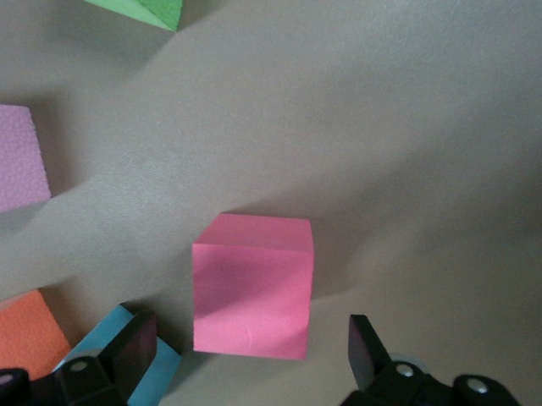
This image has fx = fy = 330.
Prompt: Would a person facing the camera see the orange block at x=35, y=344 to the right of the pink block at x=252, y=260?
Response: yes

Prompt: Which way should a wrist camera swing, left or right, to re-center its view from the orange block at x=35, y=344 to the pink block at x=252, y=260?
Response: right

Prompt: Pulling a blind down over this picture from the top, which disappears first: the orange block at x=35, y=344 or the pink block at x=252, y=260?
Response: the pink block

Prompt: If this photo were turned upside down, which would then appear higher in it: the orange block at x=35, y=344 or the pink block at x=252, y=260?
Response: the orange block

